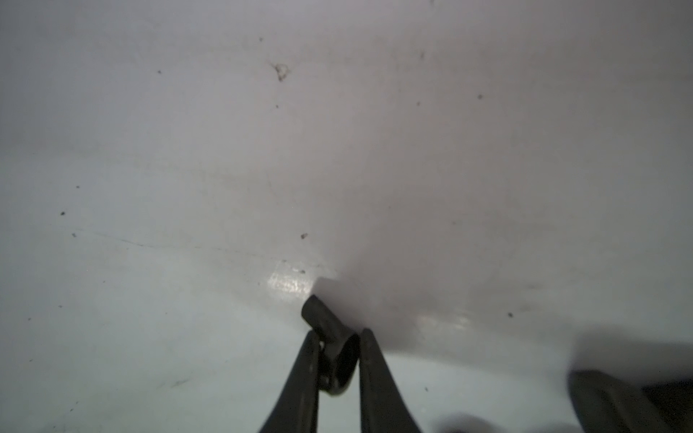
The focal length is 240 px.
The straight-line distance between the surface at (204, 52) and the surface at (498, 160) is 96mm.
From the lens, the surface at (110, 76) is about 86mm away.
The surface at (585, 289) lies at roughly 75mm from the camera.
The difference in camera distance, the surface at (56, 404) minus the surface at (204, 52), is 68mm.
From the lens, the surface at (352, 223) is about 84mm away.
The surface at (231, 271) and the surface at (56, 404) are 160mm apart.
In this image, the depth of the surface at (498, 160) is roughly 71mm.
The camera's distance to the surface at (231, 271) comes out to 98mm.
